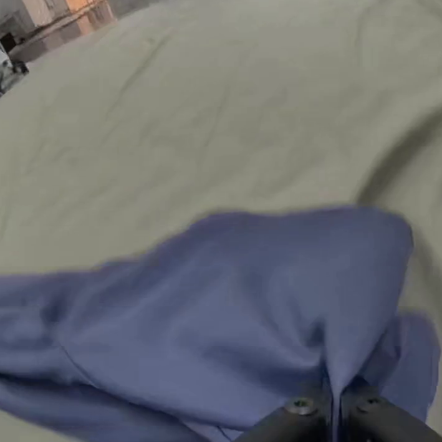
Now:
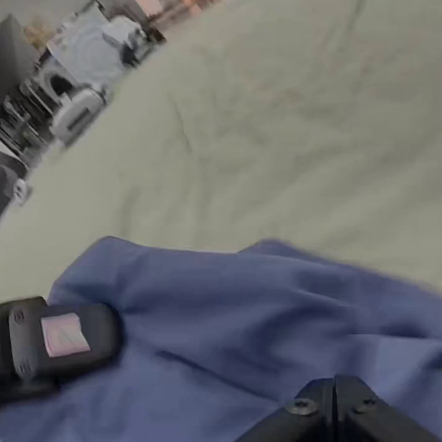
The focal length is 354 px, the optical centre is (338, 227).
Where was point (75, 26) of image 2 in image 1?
out of view
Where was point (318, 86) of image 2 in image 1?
[85, 142]
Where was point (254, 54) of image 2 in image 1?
[68, 107]
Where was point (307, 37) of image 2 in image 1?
[101, 96]
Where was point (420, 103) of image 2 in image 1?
[124, 158]
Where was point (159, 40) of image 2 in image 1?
[23, 72]
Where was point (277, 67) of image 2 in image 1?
[74, 122]
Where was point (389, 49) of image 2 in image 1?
[133, 113]
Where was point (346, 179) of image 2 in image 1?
[72, 209]
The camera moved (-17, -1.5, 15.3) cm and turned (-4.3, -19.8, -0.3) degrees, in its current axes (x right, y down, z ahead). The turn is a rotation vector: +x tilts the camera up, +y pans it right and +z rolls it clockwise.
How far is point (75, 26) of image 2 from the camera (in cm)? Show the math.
Same point in image 1: out of view, so can't triangulate
Depth by eye ~ 186.4 cm
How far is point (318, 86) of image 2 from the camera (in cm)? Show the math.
Same point in image 1: (85, 142)
Lens distortion: too large to triangulate
Depth by eye ~ 32.2 cm
